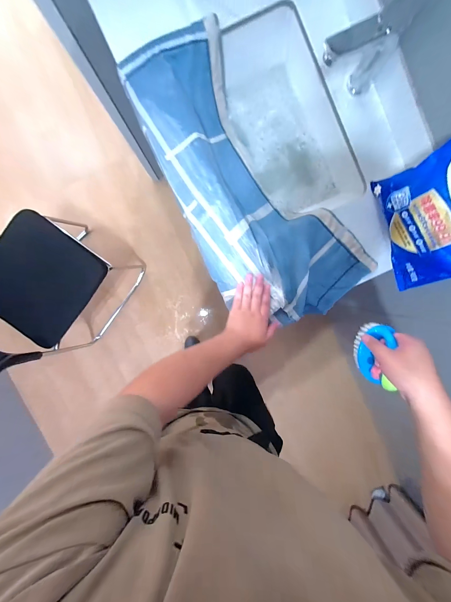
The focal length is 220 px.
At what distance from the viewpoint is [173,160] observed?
1.567 ft

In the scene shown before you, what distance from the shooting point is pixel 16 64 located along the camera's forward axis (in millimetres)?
1073

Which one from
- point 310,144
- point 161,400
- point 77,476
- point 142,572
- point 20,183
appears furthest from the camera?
point 20,183

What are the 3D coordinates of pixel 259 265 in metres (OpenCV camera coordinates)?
(0.077, -0.080, 0.503)

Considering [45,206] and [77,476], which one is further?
[45,206]

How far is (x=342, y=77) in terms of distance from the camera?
46.2 centimetres

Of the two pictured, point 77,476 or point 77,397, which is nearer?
point 77,476

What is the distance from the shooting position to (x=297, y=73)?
1.716ft

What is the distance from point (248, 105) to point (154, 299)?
1.056m

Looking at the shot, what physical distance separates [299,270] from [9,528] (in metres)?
0.509

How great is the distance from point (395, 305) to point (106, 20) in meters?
1.095

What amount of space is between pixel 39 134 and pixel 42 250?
750 millimetres

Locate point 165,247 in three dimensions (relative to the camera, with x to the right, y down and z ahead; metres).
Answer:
(-0.348, -0.314, 1.296)

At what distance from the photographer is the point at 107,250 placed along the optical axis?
52.06 inches

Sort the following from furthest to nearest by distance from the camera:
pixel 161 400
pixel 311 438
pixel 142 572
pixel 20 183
pixel 311 438
pixel 20 183
pixel 161 400
pixel 142 572

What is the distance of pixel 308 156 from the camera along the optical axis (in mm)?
561

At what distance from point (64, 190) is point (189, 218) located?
47.52 inches

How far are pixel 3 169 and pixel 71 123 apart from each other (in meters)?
0.451

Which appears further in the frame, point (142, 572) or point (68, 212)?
point (68, 212)

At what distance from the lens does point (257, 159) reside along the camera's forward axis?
566 millimetres

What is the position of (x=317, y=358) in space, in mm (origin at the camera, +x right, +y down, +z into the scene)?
(710, 445, 1709)

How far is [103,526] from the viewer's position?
0.170 metres

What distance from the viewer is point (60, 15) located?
19.11 inches
